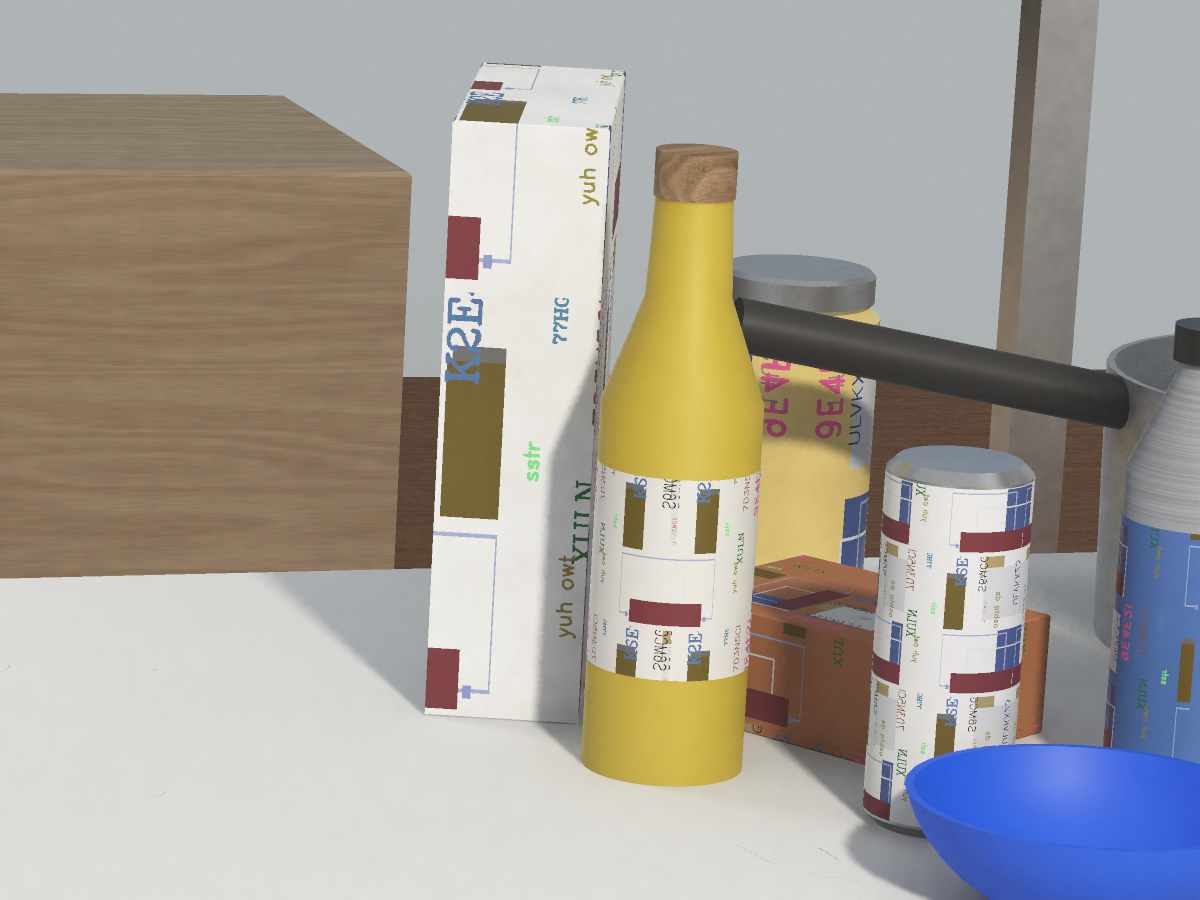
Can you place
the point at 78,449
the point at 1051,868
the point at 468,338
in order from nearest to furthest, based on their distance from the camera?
the point at 1051,868
the point at 468,338
the point at 78,449

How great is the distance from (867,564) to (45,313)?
7.891 ft

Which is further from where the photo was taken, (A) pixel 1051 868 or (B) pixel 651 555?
(B) pixel 651 555

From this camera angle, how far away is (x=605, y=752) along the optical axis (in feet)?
5.717

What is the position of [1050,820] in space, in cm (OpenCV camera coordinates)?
(15.8, 13.0, 166.7)

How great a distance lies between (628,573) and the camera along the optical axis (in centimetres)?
172.4

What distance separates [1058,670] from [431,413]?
4389mm

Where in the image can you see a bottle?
[676,502]

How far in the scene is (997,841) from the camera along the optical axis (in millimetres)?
1567

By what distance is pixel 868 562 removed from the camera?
2097 millimetres

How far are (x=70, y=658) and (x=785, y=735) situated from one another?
11.33 inches

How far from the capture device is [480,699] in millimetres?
1810

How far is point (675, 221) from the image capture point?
1709mm

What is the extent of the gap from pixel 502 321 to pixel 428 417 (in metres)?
4.498

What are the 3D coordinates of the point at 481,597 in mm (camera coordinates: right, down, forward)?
(-45, 56, 1802)

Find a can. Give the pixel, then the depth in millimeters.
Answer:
(945,615), 1668 millimeters

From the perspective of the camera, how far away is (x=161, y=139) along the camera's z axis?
4600 millimetres

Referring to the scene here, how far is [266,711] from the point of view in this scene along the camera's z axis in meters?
1.806

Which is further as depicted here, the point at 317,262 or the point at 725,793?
the point at 317,262
